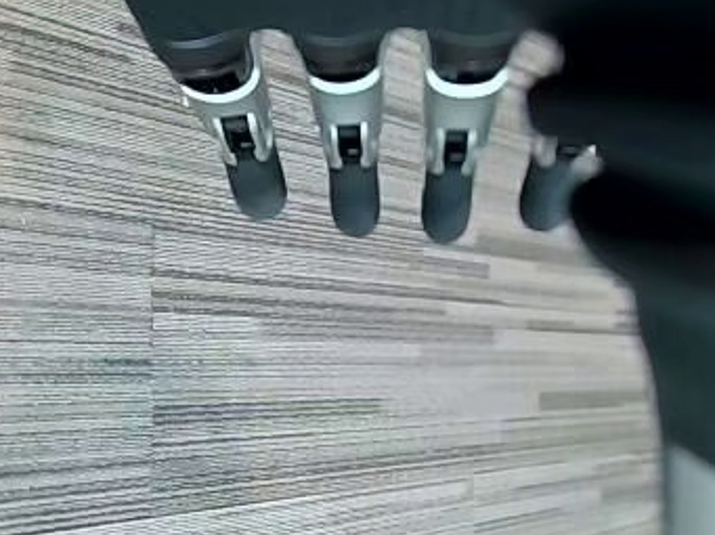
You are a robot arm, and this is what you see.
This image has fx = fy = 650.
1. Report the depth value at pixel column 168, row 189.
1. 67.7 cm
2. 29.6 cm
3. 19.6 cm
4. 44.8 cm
1.
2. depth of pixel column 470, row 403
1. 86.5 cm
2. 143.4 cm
1.
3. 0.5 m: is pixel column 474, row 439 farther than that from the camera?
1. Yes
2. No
1.
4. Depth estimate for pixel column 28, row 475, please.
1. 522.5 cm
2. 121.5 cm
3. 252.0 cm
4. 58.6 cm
4.
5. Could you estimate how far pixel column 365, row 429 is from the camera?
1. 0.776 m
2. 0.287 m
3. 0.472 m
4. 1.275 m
1.
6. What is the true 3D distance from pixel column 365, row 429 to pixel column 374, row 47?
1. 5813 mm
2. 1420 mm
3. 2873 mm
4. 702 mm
4.
